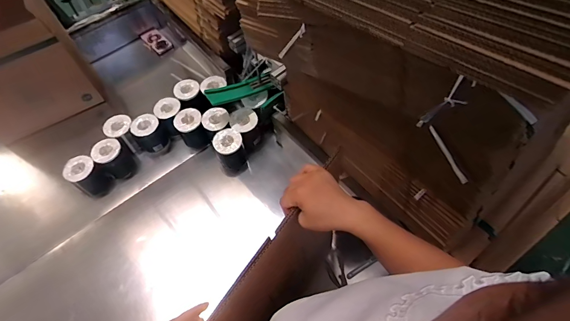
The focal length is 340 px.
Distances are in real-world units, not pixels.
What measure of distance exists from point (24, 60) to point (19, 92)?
0.365 ft

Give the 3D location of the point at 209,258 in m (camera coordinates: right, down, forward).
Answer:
(-0.239, 0.311, 1.061)

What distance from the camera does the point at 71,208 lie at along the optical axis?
1.223 meters

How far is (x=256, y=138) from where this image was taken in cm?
116.2

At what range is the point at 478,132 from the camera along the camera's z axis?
0.583 metres

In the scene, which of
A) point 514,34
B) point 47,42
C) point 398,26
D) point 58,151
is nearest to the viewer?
point 514,34

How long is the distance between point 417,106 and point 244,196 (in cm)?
66.6

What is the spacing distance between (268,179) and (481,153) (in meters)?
0.715

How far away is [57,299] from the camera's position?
939 mm

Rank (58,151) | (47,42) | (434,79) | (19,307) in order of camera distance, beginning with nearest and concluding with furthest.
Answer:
1. (434,79)
2. (19,307)
3. (47,42)
4. (58,151)

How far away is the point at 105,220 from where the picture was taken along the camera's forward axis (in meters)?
1.054

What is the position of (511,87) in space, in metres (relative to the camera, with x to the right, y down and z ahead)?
(0.275, -0.089, 0.407)

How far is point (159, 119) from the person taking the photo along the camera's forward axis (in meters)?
1.126

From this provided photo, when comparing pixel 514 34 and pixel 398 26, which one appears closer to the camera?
pixel 514 34

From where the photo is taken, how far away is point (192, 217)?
1101 millimetres

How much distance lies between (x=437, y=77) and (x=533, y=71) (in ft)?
0.559

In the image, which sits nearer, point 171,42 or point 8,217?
point 8,217

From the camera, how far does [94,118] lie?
1.307 metres

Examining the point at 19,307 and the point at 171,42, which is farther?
the point at 171,42

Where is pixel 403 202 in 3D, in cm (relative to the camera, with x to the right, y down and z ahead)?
(29.4, 10.4, 83.3)

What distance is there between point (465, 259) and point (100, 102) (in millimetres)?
1343

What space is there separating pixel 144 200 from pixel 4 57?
2.071ft

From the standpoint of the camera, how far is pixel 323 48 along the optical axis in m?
0.670
